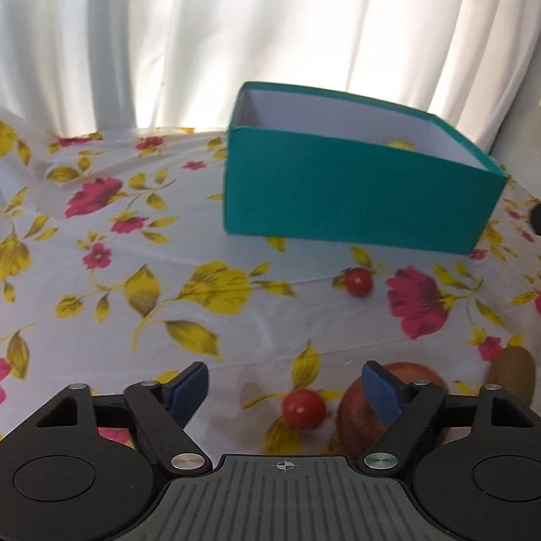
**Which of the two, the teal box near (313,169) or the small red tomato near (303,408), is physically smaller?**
small red tomato

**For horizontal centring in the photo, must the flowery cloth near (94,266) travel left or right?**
right

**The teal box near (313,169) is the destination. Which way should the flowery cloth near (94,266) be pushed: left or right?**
right

